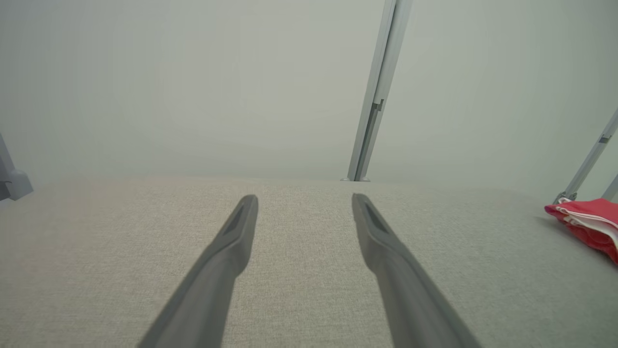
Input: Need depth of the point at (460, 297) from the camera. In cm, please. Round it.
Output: 24
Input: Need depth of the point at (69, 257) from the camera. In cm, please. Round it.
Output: 23
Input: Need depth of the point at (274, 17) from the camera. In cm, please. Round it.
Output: 54
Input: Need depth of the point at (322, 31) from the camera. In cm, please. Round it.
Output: 57
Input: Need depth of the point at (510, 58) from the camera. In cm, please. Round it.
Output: 69
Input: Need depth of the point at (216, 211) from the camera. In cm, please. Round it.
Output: 32
